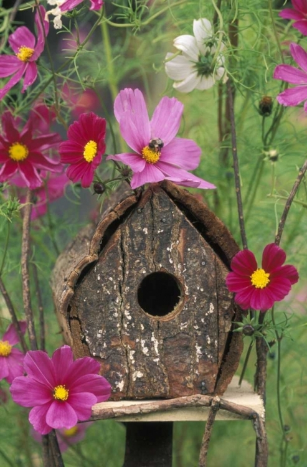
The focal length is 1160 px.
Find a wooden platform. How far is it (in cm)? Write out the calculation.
Position in the image: (192, 412)
Endpoints: (93, 416), (261, 401)
Apparent size = √((261 - 93)² + (416 - 401)²) = 169 px
Real size ≈ 14.0 cm
Distance = focal length × real size / apparent size = 1160 × 14.0 / 169 = 96.1 cm
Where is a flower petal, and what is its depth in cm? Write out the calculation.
Position in the image: (134, 117)
Endpoints: (126, 88), (139, 150)
Apparent size = √((139 - 126)² + (150 - 88)²) = 63 px
Real size ≈ 5.3 cm
Distance = focal length × real size / apparent size = 1160 × 5.3 / 63 = 97.6 cm
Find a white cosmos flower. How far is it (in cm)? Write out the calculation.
Position in the image: (196, 60)
Endpoints: (188, 91), (205, 18)
Apparent size = √((205 - 188)² + (91 - 18)²) = 75 px
Real size ≈ 6.8 cm
Distance = focal length × real size / apparent size = 1160 × 6.8 / 75 = 105.2 cm
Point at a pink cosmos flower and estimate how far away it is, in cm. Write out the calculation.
Position in the image: (156, 142)
Endpoints: (120, 92), (187, 185)
Apparent size = √((187 - 120)² + (185 - 92)²) = 115 px
Real size ≈ 9.5 cm
Distance = focal length × real size / apparent size = 1160 × 9.5 / 115 = 95.8 cm
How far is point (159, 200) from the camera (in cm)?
96.9
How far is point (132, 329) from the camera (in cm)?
98.6
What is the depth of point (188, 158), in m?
0.97
